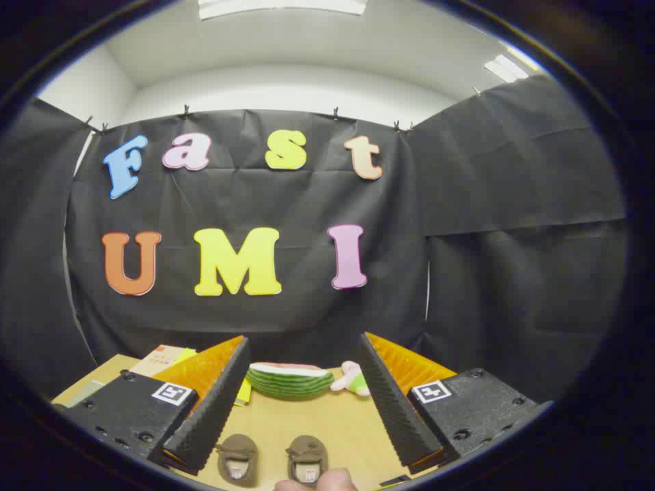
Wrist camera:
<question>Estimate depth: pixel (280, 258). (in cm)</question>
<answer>89.2</answer>
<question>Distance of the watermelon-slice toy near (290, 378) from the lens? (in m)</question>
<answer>0.534</answer>
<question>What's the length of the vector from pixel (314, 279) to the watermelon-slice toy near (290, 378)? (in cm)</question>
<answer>47.5</answer>
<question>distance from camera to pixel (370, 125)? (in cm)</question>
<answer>112.0</answer>
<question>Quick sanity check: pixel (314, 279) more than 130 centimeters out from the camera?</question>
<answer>No.</answer>
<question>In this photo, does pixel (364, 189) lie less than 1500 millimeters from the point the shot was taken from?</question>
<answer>Yes.</answer>
